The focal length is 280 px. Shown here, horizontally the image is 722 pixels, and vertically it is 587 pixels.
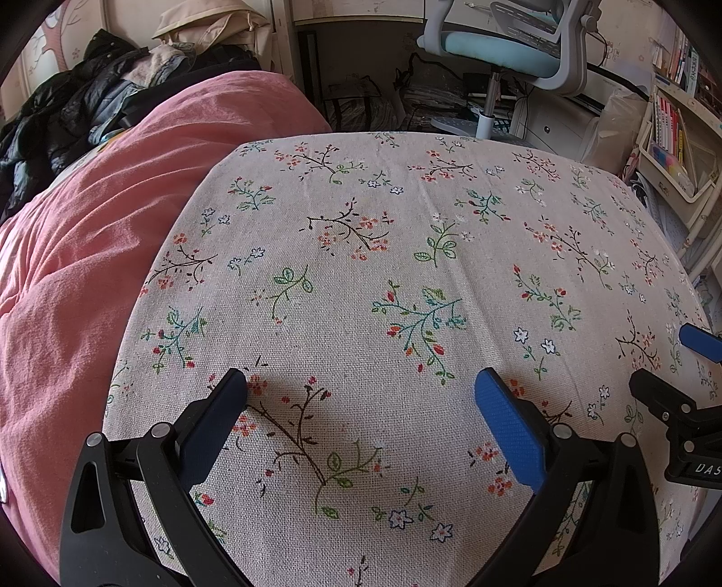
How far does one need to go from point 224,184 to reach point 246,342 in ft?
0.459

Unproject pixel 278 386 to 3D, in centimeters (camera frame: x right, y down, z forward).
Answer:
(-3.4, 3.9, 10.8)

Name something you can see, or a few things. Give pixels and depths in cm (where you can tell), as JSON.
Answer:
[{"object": "floral cloth", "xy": [406, 271], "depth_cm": 14.2}, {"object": "pink duvet", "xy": [90, 217]}]

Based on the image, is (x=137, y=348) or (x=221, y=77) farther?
(x=221, y=77)

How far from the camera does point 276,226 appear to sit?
0.162m

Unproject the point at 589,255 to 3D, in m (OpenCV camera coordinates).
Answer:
(0.167, -0.028, 0.149)

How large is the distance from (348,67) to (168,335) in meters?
1.442

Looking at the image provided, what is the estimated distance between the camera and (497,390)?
8.5 centimetres

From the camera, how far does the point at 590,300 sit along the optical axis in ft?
0.417

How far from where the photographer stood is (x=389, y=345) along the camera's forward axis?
0.119 metres

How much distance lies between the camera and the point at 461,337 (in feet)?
0.394

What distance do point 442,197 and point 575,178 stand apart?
0.586ft

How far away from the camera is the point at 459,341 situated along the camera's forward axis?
0.391 ft

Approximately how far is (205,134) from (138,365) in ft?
0.791

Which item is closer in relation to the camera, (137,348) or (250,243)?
(137,348)

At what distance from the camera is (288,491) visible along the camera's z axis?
0.083 metres

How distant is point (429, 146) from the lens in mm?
217

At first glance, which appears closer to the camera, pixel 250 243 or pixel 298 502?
pixel 298 502
